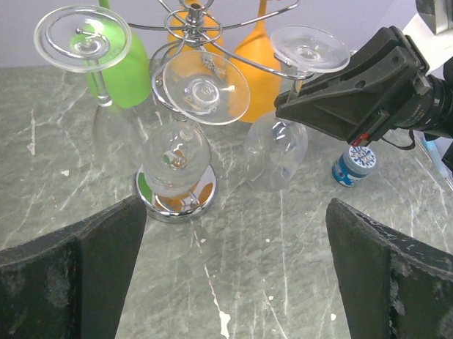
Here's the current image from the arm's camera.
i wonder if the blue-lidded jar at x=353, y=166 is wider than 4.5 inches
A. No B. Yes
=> A
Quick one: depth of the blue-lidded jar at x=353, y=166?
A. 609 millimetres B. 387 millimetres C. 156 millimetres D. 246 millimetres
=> A
